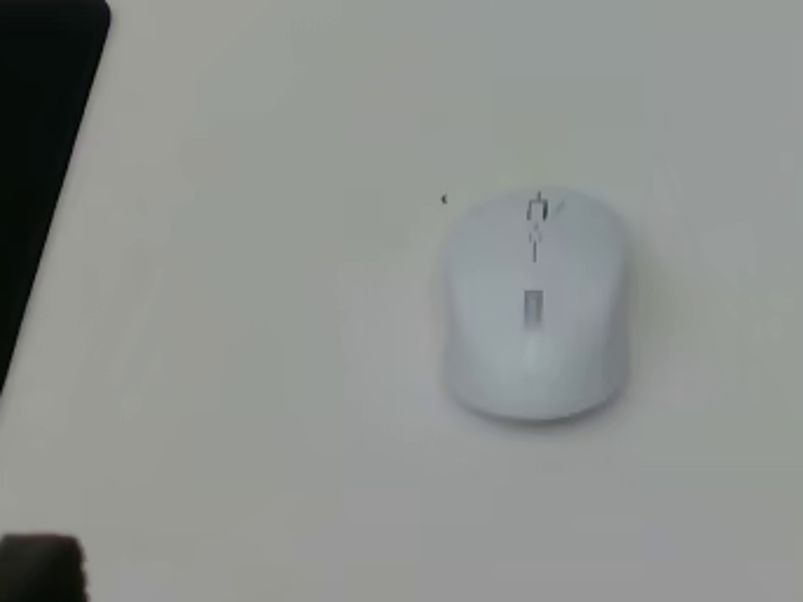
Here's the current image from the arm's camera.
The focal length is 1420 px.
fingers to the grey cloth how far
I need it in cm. can't see any grey cloth
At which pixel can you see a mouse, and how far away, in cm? <532, 301>, 46.0 cm
